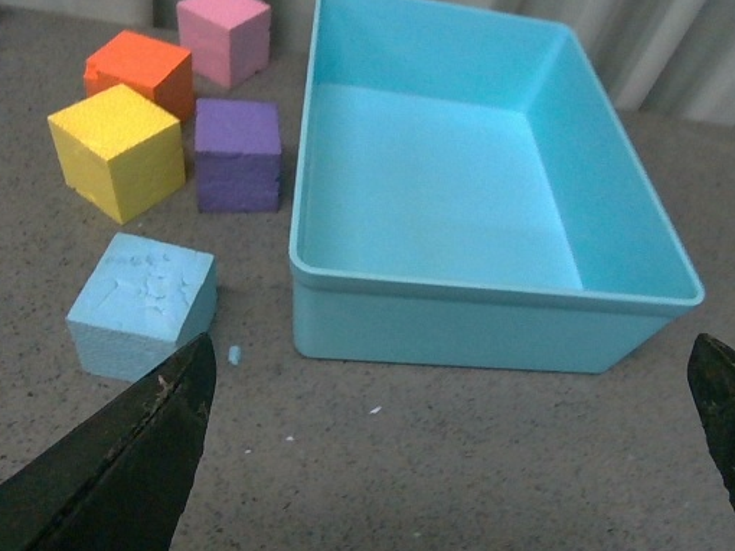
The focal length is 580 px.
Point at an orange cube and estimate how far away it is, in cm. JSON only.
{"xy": [152, 65], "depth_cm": 43.6}
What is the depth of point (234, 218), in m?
0.429
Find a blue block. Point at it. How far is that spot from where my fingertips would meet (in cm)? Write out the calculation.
Where the fingertips would meet: at (439, 349), depth ≈ 10.0 cm
Blue block: at (149, 299), depth ≈ 30.5 cm
Ahead = object depth - fingertip depth = 30.5 - 10.0 = 20.5 cm
Right of the fingertips ≈ -13.9 cm
Down from the fingertips ≈ 2.0 cm
Distance = √(ahead² + right² + down²) = √(20.5² + (-13.9)² + 2.0²) = 24.8 cm
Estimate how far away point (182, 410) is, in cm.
8.4
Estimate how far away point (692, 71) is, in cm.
68.8
